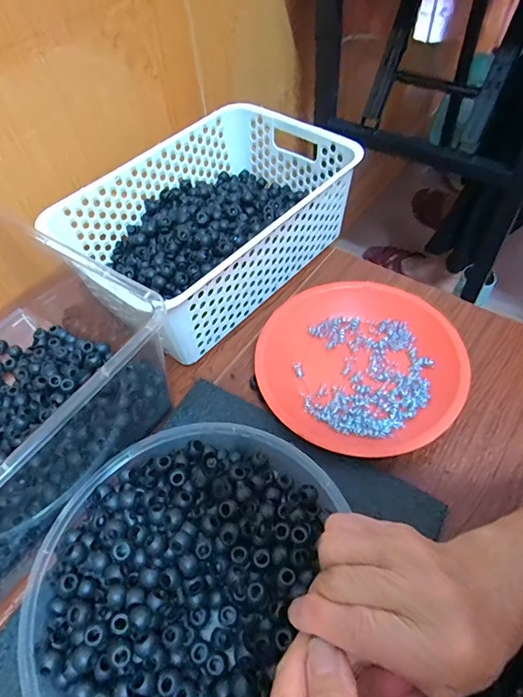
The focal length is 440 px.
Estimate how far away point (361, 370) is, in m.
0.42
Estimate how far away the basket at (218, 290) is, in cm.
50.6
